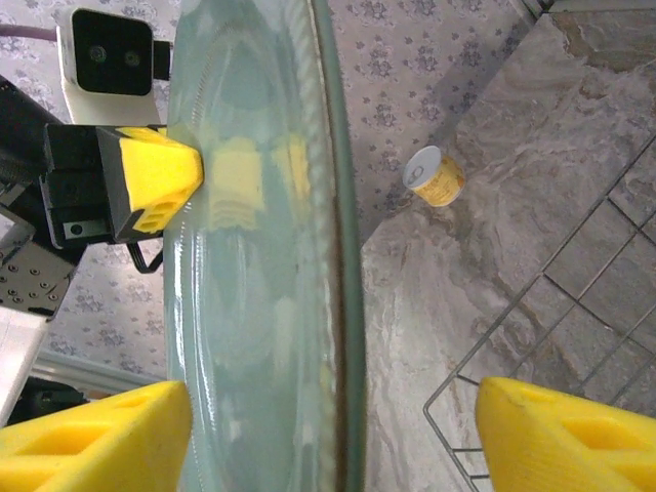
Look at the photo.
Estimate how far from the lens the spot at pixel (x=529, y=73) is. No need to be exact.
0.61m
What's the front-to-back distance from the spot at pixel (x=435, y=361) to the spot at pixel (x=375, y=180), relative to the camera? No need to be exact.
0.25m
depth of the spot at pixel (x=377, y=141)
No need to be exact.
0.73m
